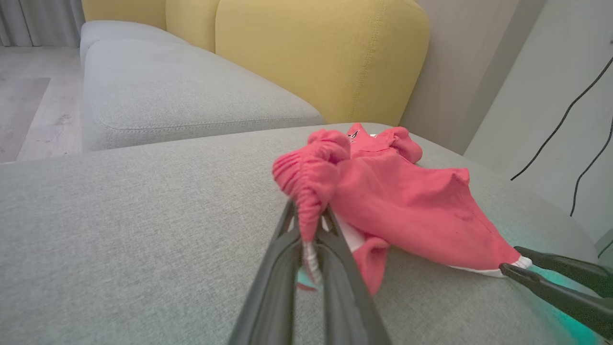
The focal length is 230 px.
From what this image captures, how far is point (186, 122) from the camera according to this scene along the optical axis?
464 millimetres

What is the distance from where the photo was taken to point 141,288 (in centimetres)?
13.5

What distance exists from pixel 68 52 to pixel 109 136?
2682mm

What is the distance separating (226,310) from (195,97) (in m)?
0.51

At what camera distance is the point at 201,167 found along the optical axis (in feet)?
0.84

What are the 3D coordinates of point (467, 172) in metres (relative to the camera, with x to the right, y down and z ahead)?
(0.191, -0.012, 0.274)

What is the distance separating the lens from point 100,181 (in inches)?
8.26

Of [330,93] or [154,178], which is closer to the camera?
[154,178]

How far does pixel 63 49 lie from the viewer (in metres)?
2.08

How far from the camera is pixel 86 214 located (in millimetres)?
173

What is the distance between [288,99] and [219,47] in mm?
920

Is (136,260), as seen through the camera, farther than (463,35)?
No

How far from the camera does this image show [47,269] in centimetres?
13.2

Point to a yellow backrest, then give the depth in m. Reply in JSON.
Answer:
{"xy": [311, 52], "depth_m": 0.750}

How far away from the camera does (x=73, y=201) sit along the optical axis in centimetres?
18.2

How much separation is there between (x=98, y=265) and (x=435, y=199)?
0.30m

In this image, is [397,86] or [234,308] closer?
[234,308]

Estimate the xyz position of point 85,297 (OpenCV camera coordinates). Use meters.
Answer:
(-0.123, 0.064, 0.124)
